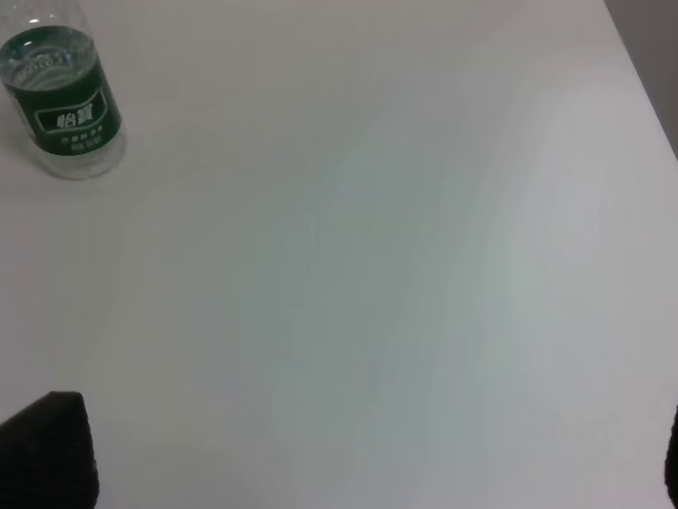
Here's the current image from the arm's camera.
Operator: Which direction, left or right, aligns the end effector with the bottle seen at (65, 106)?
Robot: left
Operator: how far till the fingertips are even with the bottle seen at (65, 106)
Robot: ~32.5 cm
